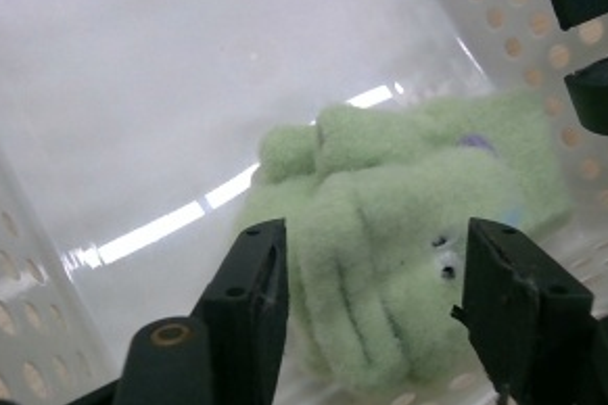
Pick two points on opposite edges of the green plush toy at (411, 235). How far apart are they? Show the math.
Physical size ≈ 8.2 cm
Edge pixels: (374, 111), (450, 365)
Size in the image = √((450 - 374)² + (365 - 111)²) = 265 px
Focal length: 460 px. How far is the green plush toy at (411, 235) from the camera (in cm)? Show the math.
Distance = focal length × physical size / size in the image = 460 × 8.2 / 265 = 14.2 cm
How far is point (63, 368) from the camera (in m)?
0.120
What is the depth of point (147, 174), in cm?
16.3
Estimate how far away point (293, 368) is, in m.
0.161
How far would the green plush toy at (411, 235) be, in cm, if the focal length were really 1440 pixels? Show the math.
Distance = focal length × physical size / size in the image = 1440 × 8.2 / 265 = 44.6 cm
